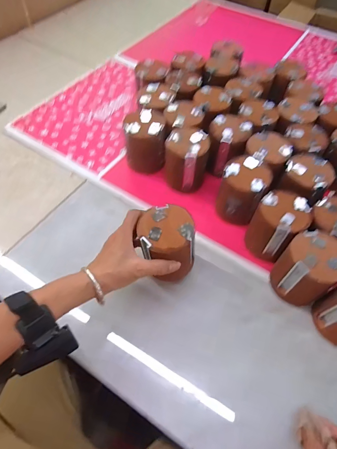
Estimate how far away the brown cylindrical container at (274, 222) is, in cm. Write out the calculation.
Opposite edges: (303, 197), (250, 252)
Actual size ≈ 12.5 cm
Apparent size = √((303 − 250)² + (252 − 197)²) = 76 px
Focal length ≈ 290 px
Distance = focal length × actual size / apparent size = 290 × 12.5 / 76 = 47.7 cm
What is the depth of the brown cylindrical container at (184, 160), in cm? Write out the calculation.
Opposite edges: (187, 128), (187, 193)
Actual size ≈ 12.4 cm
Apparent size = 193 − 128 = 65 px
Distance = focal length × actual size / apparent size = 290 × 12.4 / 65 = 55.3 cm
